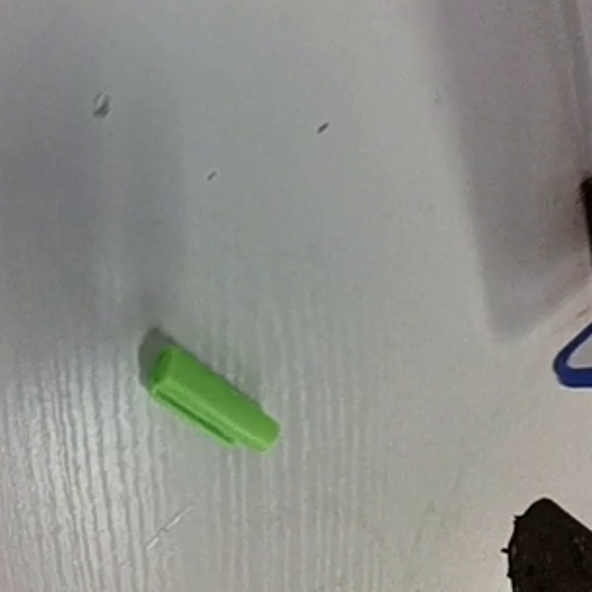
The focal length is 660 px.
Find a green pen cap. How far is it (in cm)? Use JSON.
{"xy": [212, 398], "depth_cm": 17.5}
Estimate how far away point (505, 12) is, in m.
0.220
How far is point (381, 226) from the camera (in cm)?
20.1
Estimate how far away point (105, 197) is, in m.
0.163
